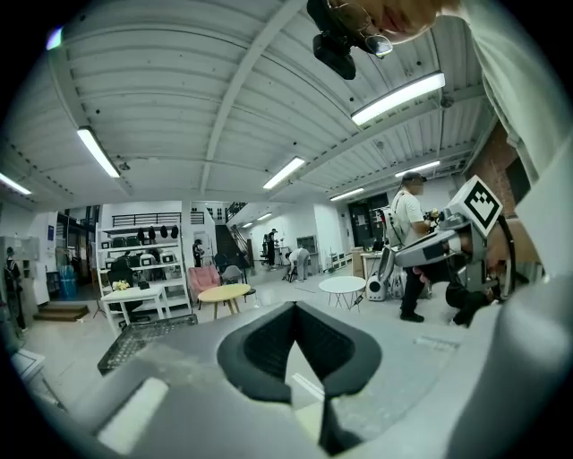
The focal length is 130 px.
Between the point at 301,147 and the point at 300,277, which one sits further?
the point at 300,277

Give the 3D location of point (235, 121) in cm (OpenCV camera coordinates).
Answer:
(-74.2, -151.2, 147.7)

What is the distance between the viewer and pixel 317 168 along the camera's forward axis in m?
2.664

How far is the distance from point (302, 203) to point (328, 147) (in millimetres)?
2406

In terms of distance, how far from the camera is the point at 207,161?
6.201 feet

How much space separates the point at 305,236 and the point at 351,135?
323.1 centimetres

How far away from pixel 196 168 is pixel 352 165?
3537 millimetres

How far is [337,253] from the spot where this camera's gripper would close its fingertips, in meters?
4.852

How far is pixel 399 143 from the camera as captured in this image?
6.712ft

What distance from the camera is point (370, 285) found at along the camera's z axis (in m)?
1.905

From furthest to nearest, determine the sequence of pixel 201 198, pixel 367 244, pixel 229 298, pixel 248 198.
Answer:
pixel 248 198
pixel 201 198
pixel 367 244
pixel 229 298

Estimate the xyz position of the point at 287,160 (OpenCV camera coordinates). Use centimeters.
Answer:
(-4.8, -148.9, 260.8)

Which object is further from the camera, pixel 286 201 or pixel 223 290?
pixel 286 201

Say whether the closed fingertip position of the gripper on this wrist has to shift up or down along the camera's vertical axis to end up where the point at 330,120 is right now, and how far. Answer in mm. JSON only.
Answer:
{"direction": "up", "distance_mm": 1709}

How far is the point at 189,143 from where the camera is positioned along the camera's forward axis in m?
1.629

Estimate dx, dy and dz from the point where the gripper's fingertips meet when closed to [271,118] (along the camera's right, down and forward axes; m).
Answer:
(-0.263, -1.617, 1.432)

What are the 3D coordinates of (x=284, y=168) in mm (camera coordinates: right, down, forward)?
(-101, -1096, 2194)

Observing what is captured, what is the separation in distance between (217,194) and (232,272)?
2182 millimetres

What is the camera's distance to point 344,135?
6.465 ft

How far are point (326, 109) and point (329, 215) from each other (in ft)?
11.384

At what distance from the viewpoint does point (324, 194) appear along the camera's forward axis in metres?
4.647

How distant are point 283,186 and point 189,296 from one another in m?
3.683

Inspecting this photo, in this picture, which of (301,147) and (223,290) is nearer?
(223,290)

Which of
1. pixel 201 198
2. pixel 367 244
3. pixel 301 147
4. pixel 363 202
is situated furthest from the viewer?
pixel 363 202

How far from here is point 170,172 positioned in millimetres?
2147

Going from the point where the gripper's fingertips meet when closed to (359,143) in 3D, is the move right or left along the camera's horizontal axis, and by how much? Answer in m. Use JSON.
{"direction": "right", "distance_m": 1.171}

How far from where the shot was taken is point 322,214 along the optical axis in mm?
4441
